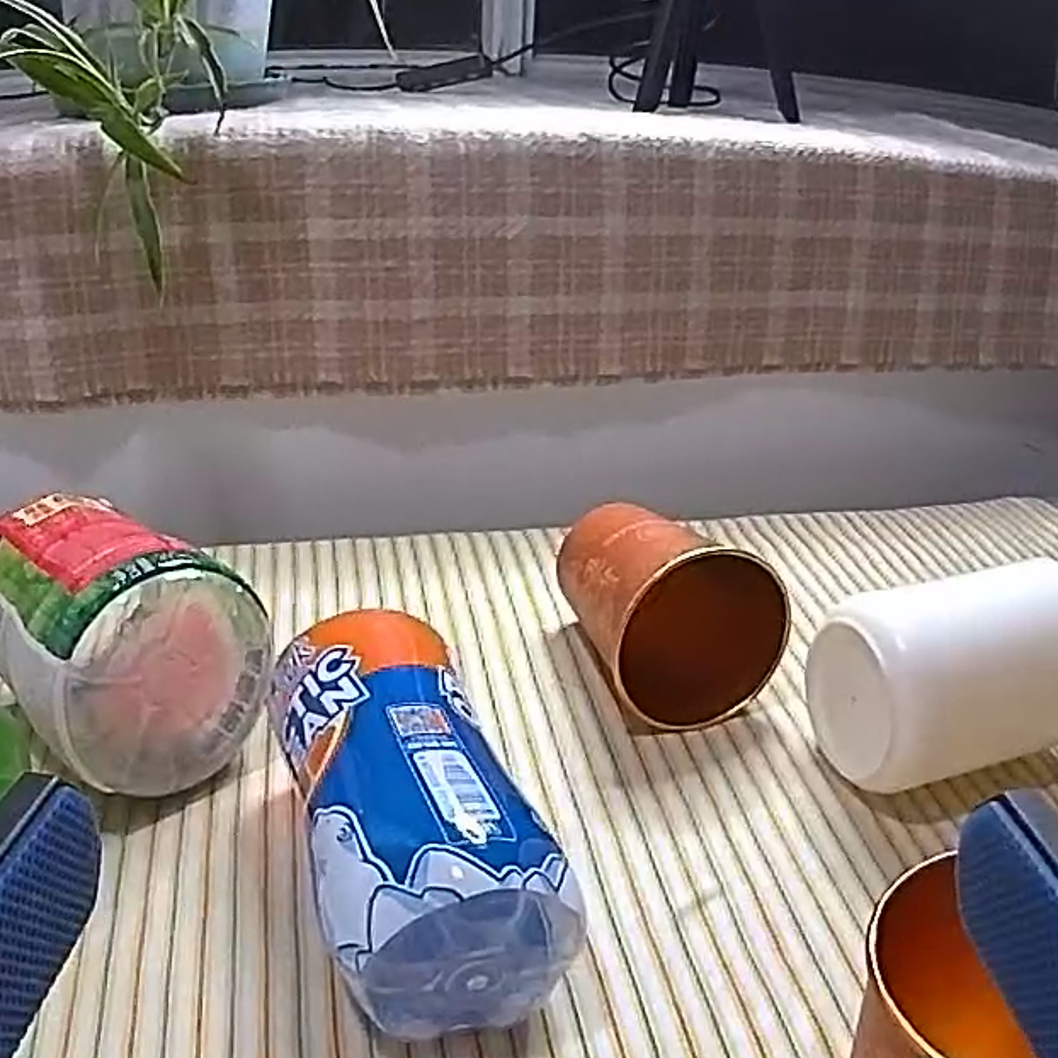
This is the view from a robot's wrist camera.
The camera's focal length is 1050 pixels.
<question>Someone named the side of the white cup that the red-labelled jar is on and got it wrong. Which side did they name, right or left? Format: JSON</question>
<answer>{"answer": "right"}</answer>
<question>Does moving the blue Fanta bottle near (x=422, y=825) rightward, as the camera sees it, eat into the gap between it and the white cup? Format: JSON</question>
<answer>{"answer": "yes"}</answer>
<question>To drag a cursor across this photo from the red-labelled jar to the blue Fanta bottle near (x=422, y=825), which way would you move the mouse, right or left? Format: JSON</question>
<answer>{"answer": "right"}</answer>
